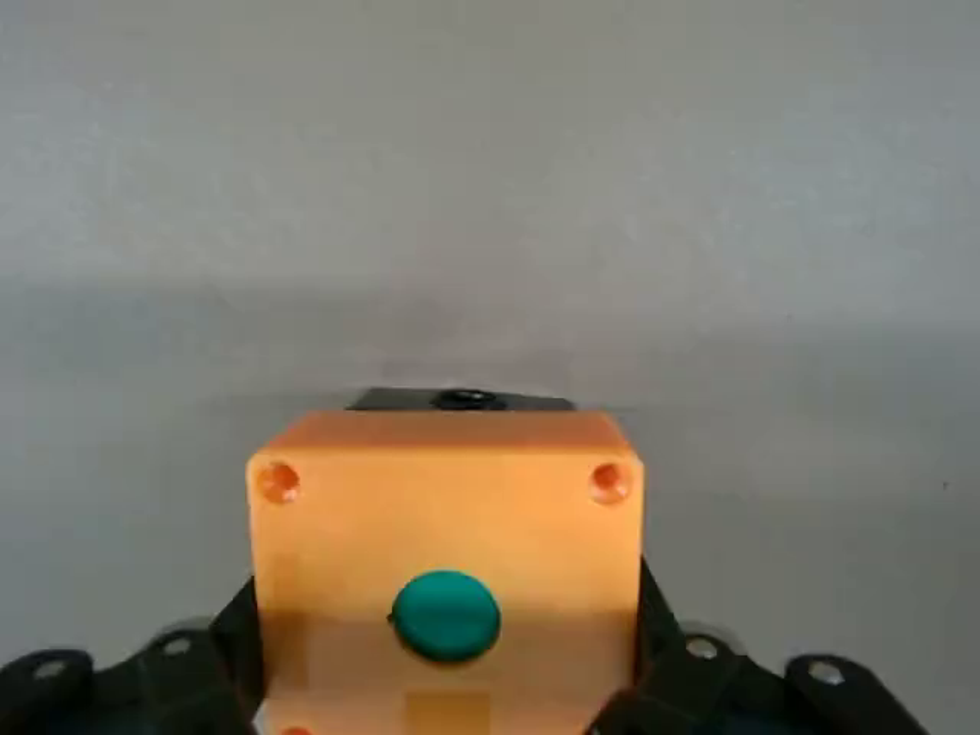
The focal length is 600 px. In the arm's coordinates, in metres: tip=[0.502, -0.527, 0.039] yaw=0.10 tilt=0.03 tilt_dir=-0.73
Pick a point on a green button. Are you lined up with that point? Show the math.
Green button: pixel (446, 616)
Where the gripper would land: (461, 568)
Error right in the image ≈ -0.001 m
Error up in the image ≈ 0.009 m, after correcting for the viewing angle (in raw pixels, the point is below the landing spot)
Image right, in the arm's axes = (cos(yaw), sin(yaw)) = (cos(0.10), sin(0.10)) = (0.995, 0.100)
Image up, in the arm's axes = (-sin(yaw), cos(yaw)) = (-0.100, 0.995)
Move = error right * image right + error up * image up = -0.001 * (0.995, 0.100) + 0.009 * (-0.100, 0.995) = (-0.002, 0.009) m
Target = tip + move = (0.502, -0.527) + (-0.002, 0.009) = (0.500, -0.518) m
Distance to move = sqrt((-0.002)^2 + 0.009^2) = 0.009 m
Lined up (within 0.02 m)? 0.009 < 0.02, so yes
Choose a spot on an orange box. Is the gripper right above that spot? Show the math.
Orange box: pixel (443, 552)
Where the gripper would land: (461, 568)
Error right in the image ≈ -0.002 m
Error up in the image ≈ 0.022 m
Image right, in the arm's axes = (cos(yaw), sin(yaw)) = (cos(0.10), sin(0.10)) = (0.995, 0.100)
Image up, in the arm's axes = (-sin(yaw), cos(yaw)) = (-0.100, 0.995)
Move = error right * image right + error up * image up = -0.002 * (0.995, 0.100) + 0.022 * (-0.100, 0.995) = (-0.004, 0.022) m
Target = tip + move = (0.502, -0.527) + (-0.004, 0.022) = (0.498, -0.505) m
Distance to move = sqrt((-0.004)^2 + 0.022^2) = 0.022 m
Lined up (within 0.02 m)? 0.022 >= 0.02, so no
